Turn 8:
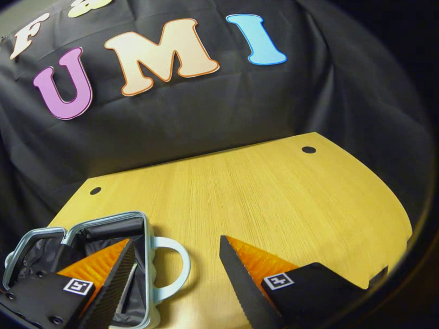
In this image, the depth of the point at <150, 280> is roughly 0.201 m.
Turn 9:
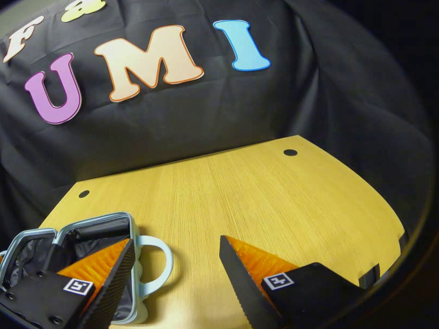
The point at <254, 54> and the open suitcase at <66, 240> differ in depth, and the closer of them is the open suitcase at <66, 240>.
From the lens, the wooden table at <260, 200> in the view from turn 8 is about 0.445 m away.
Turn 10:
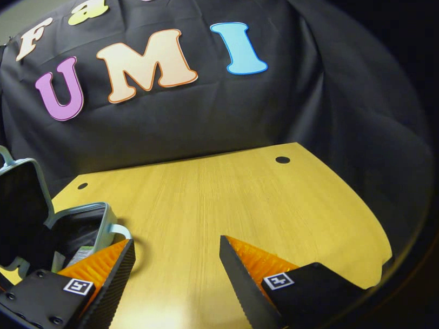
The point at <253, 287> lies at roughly 0.073 m from the camera.
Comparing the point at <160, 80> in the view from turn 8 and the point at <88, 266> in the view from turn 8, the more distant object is the point at <160, 80> in the view from turn 8.
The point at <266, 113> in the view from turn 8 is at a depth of 0.658 m.
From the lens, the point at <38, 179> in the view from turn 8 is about 0.538 m away.
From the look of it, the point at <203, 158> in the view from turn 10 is 0.736 m from the camera.
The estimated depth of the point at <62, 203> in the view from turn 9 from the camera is 0.496 m.
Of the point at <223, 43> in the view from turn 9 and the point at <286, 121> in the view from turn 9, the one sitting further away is the point at <286, 121> in the view from turn 9.
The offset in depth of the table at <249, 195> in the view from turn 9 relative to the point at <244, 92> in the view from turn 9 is -0.156 m.
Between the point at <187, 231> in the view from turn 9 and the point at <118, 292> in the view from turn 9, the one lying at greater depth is the point at <187, 231> in the view from turn 9.
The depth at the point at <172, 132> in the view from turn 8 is 0.628 m.
